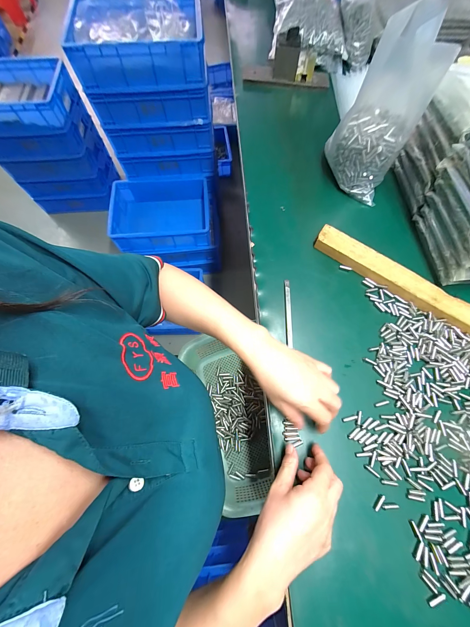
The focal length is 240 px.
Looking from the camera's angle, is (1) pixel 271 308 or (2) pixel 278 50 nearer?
(1) pixel 271 308

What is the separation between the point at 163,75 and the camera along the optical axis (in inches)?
33.14

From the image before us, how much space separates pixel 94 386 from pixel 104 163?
1.571 metres

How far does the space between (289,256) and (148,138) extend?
35.04 inches

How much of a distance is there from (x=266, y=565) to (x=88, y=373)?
242mm

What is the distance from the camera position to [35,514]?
128 mm

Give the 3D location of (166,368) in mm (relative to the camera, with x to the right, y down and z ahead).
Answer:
(-67, 57, 239)

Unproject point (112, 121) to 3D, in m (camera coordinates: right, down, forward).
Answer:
(-0.424, -0.659, 0.941)

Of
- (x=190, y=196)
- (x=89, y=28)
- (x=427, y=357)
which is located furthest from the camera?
(x=190, y=196)

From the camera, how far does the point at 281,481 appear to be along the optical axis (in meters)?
0.261

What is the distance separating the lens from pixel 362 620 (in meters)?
0.234

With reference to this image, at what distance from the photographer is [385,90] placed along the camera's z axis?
419 mm

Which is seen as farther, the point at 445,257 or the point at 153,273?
the point at 445,257

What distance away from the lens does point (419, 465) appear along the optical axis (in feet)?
0.976

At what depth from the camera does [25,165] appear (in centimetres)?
121.7

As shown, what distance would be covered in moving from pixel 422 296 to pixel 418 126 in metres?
0.318

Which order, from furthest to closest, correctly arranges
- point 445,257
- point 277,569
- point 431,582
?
point 445,257 → point 431,582 → point 277,569

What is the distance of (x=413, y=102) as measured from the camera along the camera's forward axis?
428 mm

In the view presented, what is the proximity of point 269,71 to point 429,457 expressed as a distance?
0.856 m

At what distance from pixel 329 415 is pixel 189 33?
119.3 centimetres

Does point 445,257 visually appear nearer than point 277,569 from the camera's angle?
No

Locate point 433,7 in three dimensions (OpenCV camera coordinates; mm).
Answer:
(263, -395, 345)

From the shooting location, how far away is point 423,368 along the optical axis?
35.2 cm
